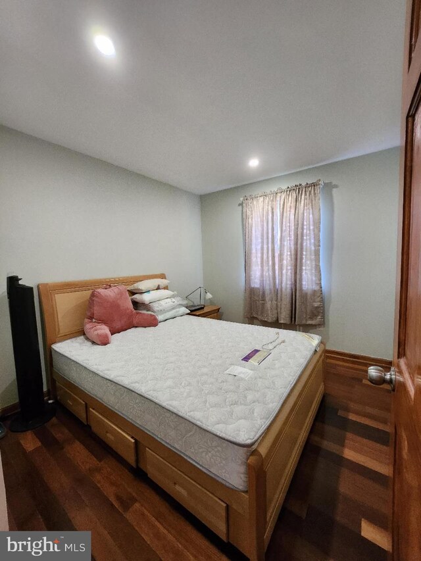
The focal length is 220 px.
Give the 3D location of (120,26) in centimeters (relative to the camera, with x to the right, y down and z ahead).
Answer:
(-47, -131, 113)

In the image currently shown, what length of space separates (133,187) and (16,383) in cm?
248

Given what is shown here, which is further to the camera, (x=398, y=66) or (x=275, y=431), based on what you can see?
(x=398, y=66)

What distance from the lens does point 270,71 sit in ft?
4.66

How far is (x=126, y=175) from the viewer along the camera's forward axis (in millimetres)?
2846

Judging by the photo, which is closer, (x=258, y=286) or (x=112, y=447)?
(x=112, y=447)

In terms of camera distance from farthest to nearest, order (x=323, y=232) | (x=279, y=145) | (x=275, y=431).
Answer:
(x=323, y=232) → (x=279, y=145) → (x=275, y=431)

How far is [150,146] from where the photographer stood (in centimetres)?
231

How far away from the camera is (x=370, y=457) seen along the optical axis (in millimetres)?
1466

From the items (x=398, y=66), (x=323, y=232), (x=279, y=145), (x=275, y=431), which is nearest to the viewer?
(x=275, y=431)

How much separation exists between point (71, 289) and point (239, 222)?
2.53 meters

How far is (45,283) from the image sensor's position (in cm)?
213

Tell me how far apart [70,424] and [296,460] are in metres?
1.76

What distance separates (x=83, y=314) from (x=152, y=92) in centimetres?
212

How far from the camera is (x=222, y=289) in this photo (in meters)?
3.89

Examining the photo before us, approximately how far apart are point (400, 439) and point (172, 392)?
0.97 metres

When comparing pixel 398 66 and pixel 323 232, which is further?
pixel 323 232

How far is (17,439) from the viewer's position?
1.67 metres

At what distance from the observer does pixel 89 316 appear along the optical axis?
2205mm

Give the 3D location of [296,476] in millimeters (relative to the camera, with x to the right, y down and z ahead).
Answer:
(532, 1215, 1360)

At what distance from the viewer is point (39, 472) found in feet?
4.60

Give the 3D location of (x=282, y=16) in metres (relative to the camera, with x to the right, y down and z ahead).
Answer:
(0.36, -1.34, 1.11)

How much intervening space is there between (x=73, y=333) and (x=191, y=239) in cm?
231
